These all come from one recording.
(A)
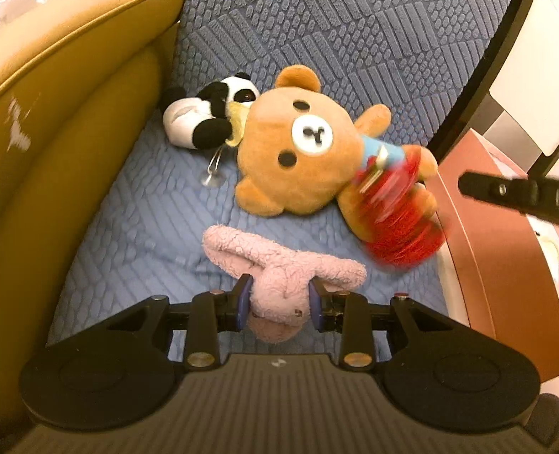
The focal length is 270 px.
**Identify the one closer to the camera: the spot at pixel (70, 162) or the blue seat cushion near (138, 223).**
the spot at pixel (70, 162)

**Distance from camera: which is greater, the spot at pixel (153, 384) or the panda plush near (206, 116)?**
the panda plush near (206, 116)

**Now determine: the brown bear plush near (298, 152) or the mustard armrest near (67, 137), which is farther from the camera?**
the brown bear plush

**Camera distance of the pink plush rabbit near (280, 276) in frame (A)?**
138 mm

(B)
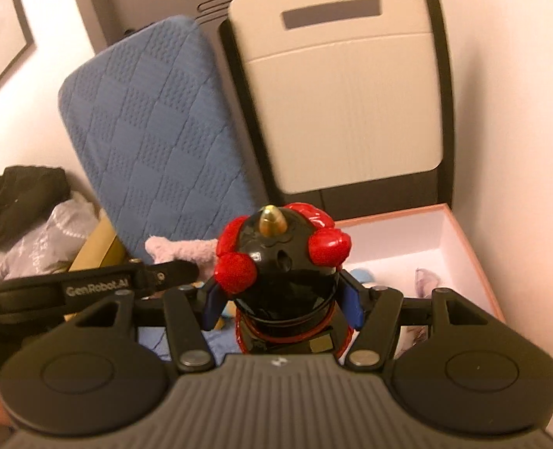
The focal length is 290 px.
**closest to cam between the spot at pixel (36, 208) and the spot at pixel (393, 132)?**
the spot at pixel (393, 132)

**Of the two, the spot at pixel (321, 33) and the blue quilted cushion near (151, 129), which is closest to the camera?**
the spot at pixel (321, 33)

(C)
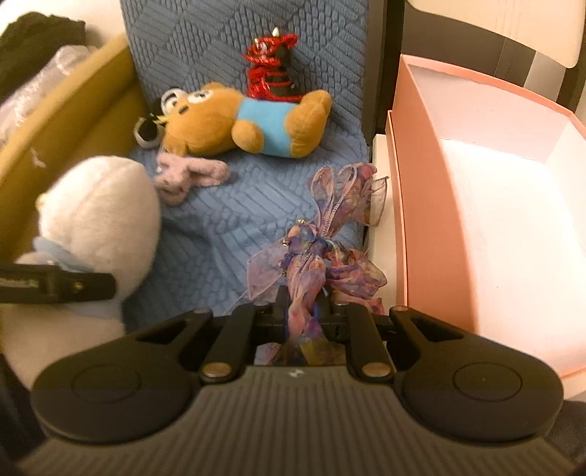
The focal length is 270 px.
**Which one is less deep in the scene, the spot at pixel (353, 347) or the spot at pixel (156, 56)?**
the spot at pixel (353, 347)

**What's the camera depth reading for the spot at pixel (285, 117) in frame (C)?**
265 mm

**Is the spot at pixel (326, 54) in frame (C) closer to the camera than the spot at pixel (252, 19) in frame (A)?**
no

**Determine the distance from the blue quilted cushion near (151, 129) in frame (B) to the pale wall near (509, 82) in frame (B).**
632 mm

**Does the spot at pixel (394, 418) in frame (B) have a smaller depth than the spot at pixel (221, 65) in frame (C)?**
yes

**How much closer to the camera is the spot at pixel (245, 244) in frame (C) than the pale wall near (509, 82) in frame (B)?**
59 mm

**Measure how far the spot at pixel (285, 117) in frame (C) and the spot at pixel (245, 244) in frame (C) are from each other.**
138 mm

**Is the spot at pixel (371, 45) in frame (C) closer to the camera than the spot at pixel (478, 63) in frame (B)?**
yes

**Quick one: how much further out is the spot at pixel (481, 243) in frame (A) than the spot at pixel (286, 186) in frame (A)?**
43 mm

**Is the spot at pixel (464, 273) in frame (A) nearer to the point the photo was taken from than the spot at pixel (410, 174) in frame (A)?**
no

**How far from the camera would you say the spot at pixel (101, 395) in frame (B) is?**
42 mm

